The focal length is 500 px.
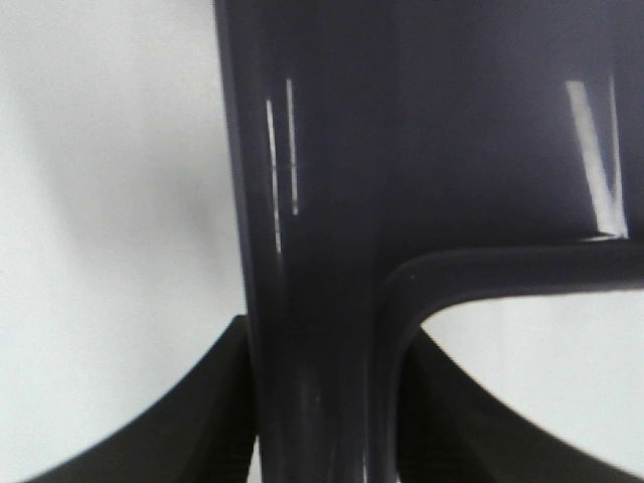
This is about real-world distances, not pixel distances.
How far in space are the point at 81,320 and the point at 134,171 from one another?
56mm

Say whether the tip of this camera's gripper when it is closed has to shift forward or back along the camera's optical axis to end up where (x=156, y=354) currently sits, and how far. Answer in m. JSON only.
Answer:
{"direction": "forward", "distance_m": 0.050}

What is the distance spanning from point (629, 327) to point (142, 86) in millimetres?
177

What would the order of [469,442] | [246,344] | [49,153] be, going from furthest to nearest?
[49,153] > [246,344] > [469,442]

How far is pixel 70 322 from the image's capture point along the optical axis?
6.45 inches

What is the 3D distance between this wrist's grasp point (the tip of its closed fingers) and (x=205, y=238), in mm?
55

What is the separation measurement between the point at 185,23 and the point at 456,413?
11.1 cm

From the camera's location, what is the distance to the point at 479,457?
6.4 cm

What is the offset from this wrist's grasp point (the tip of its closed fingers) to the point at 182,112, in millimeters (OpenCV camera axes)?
(-38, -61, 17)

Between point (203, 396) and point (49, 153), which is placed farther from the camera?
point (49, 153)

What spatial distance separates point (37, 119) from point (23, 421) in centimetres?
11.0

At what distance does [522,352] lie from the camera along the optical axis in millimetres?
177

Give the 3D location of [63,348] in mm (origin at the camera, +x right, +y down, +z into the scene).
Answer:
(-86, 43, 168)

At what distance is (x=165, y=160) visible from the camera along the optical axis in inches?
5.64

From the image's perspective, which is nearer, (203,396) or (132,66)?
(203,396)

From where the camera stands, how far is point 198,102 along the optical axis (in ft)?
0.450

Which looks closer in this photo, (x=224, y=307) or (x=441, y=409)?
(x=441, y=409)

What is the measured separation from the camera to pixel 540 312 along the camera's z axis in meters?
0.170

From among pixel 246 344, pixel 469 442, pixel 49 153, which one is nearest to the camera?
pixel 469 442

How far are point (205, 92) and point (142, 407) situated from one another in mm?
115

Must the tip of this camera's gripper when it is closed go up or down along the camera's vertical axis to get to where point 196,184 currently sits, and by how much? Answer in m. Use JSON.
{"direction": "up", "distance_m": 0.042}

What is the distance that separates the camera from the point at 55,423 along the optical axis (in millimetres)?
181

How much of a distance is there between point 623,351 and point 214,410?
0.530ft

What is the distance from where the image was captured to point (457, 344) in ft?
0.565

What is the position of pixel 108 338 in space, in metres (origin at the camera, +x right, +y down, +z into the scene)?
(-0.071, 0.040, 0.167)

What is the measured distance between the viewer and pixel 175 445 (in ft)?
0.223

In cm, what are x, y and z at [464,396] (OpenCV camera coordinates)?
(2.4, 2.9, 8.2)
